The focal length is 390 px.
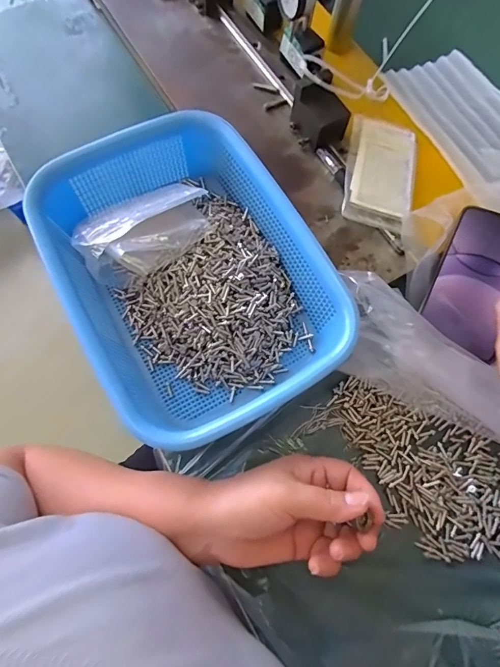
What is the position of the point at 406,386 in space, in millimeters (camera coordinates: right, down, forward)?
(149, 50, 368)

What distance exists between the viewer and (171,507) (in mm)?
288

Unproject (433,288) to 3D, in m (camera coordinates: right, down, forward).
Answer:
(0.182, -0.044, 0.382)

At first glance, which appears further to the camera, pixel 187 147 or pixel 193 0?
pixel 193 0

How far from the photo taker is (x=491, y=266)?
0.38 meters

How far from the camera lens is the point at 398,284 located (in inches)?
15.24

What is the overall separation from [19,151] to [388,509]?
541 mm

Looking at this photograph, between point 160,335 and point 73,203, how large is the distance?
6.26 inches

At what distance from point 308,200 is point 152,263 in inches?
7.02

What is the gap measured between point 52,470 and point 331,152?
1.402ft

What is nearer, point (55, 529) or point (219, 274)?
point (55, 529)

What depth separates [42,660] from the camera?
171mm

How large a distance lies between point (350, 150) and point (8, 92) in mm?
412

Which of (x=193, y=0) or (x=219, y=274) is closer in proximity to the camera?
(x=219, y=274)

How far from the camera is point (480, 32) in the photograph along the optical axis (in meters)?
0.55

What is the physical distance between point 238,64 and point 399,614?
590 mm

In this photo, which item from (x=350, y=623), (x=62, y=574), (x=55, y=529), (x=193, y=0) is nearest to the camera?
(x=62, y=574)

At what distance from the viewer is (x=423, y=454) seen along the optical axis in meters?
0.35

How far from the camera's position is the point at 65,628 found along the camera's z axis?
0.19 m

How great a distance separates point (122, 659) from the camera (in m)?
0.19

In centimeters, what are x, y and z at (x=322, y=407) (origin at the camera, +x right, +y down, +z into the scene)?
(6.7, 6.9, 36.1)

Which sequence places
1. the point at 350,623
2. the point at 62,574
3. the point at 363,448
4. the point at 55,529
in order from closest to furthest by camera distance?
1. the point at 62,574
2. the point at 55,529
3. the point at 350,623
4. the point at 363,448

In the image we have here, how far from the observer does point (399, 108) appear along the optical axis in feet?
1.49
